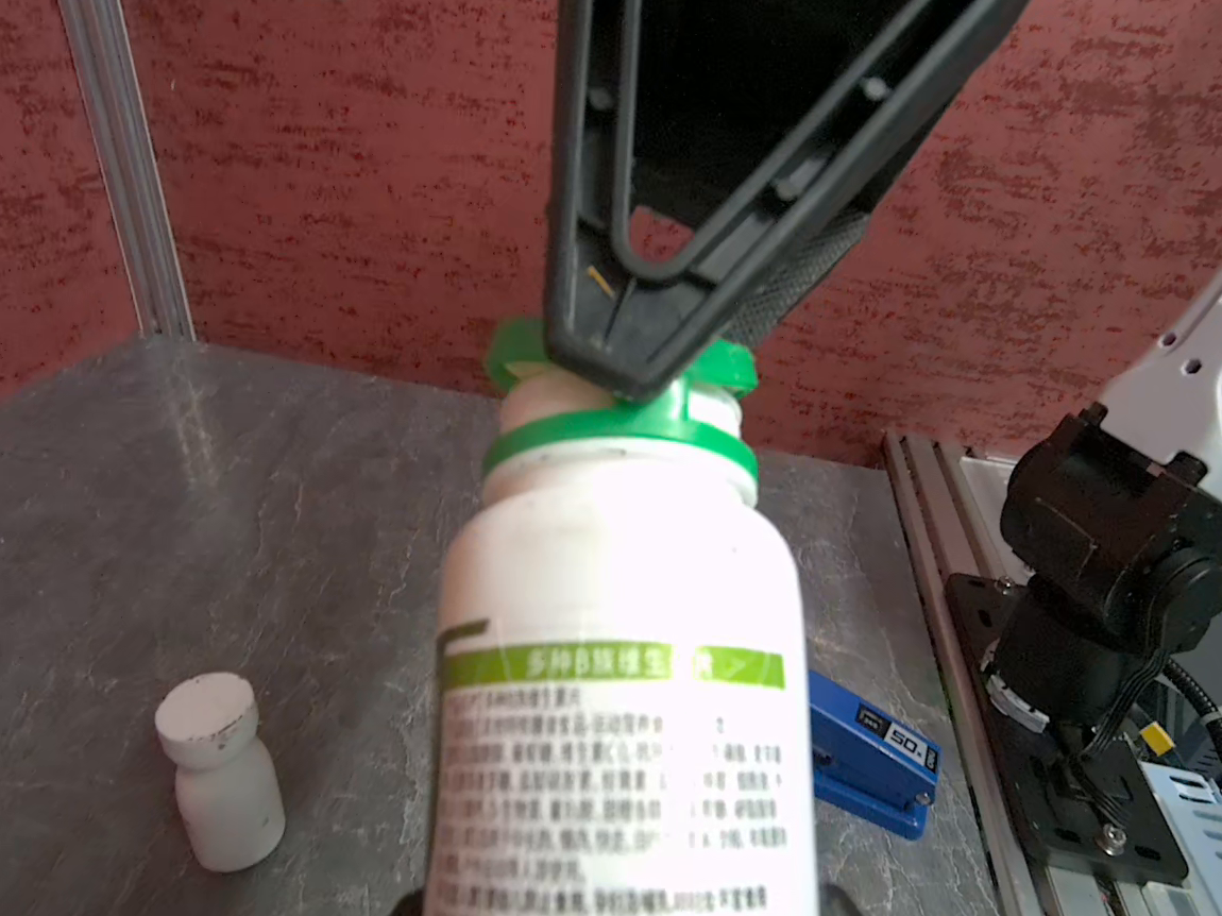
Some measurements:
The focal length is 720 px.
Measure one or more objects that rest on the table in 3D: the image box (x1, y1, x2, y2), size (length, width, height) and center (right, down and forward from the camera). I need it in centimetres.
- small white bottle: [155, 673, 285, 872]; [3.2, 2.9, 7.3]; [-14.8, 11.9, 27.1] cm

